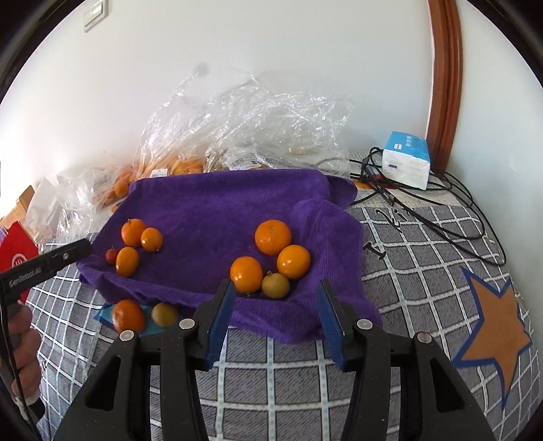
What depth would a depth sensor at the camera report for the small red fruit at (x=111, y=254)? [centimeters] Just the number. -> 22.5
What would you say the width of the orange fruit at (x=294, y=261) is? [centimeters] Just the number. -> 3.1
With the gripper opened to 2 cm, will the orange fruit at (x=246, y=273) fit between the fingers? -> No.
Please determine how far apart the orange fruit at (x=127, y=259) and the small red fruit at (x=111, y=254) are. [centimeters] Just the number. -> 4.9
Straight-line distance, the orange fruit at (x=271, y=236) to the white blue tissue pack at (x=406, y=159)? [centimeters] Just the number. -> 26.4
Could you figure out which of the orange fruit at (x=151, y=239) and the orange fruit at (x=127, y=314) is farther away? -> orange fruit at (x=151, y=239)
